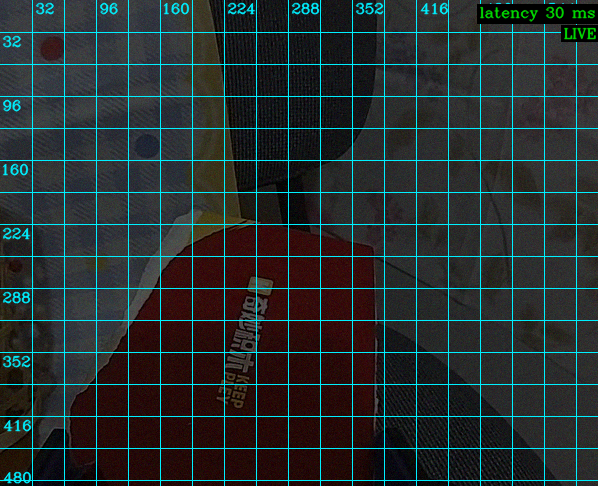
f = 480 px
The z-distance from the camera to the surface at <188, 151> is 29 centimeters.
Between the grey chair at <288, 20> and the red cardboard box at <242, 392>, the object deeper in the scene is the grey chair.
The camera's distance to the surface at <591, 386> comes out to 34 centimeters.
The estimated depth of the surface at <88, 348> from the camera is 28 centimeters.
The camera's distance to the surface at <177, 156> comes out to 28 centimeters.
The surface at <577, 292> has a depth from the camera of 34 centimeters.
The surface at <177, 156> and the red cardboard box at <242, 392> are 20 centimeters apart.
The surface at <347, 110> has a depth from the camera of 31 centimeters.
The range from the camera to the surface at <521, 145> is 34 centimeters.
